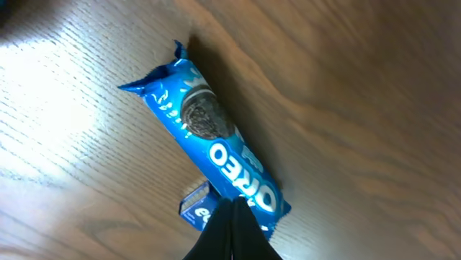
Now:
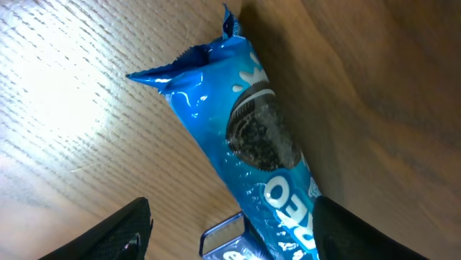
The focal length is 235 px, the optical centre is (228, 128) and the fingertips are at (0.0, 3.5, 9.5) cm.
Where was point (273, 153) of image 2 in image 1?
[211, 128]
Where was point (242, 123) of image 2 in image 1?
[189, 110]
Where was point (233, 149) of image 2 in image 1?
[186, 127]
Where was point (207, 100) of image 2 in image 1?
[166, 97]
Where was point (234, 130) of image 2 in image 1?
[184, 114]
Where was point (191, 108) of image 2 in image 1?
[158, 103]
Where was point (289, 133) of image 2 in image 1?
[224, 117]
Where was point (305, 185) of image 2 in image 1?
[239, 150]
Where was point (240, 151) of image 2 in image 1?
[190, 127]
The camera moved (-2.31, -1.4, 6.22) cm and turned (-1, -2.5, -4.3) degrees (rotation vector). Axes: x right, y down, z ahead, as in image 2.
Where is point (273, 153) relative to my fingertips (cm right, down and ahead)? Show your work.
In image 1: (211, 128)
Lens distortion: small
Corrected for the turn = (211, 128) rotated by (1, 2.5, 4.3) degrees = (221, 123)
Shift in x = 221 - 273 = -52 px
Pixels from centre = 221 - 228 = -7 px
Depth = (focal length * move right - pixels from centre * move ahead) / shift = (235 * (-2.31) - (-7) * 6.22) / (-52) = (-542.85 - (-43.54)) / (-52) = -499.31 / (-52) = 9.6 cm
Right of the camera = (x - centre x) * depth / focal length = (273 - 228) * 9.6 / 235 = 1.8 cm
Down from the camera = (y - centre y) * depth / focal length = (153 - 128) * 9.6 / 235 = 1.0 cm
Offset = (right, down, depth) - fingertips = (1.8, 1.0, 9.6) - (0.0, 3.5, 9.5) = (1.8, -2.5, 0.1) cm
Between the fingers? no
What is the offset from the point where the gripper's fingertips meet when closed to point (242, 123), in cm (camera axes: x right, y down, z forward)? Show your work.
In image 1: (189, 110)
Lens distortion: small
Corrected for the turn = (189, 110) rotated by (1, 2.5, 4.3) degrees = (201, 104)
Shift in x = 201 - 242 = -41 px
Pixels from centre = 201 - 228 = -27 px
Depth = (focal length * move right - pixels from centre * move ahead) / shift = (235 * (-2.31) - (-27) * 6.22) / (-41) = (-542.85 - (-167.94)) / (-41) = -374.91 / (-41) = 9.1 cm
Right of the camera = (x - centre x) * depth / focal length = (242 - 228) * 9.1 / 235 = 0.5 cm
Down from the camera = (y - centre y) * depth / focal length = (123 - 128) * 9.1 / 235 = -0.2 cm
Offset = (right, down, depth) - fingertips = (0.5, -0.2, 9.1) - (0.0, 3.5, 9.5) = (0.5, -3.7, -0.4) cm
Between the fingers? no
